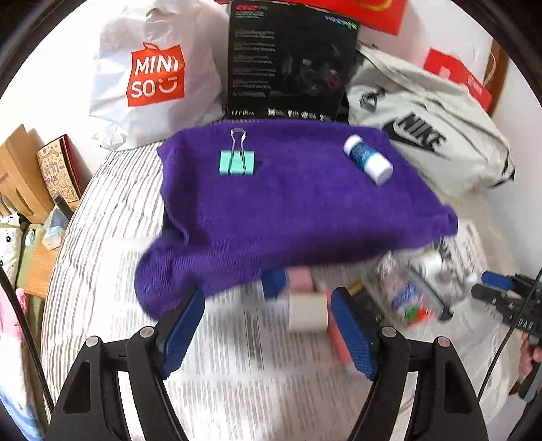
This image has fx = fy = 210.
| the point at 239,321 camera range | 15.6 cm |
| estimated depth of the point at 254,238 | 19.5 cm |
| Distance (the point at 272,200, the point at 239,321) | 12.9 cm |
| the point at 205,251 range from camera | 15.0 cm |
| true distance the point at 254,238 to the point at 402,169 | 25.5 cm |
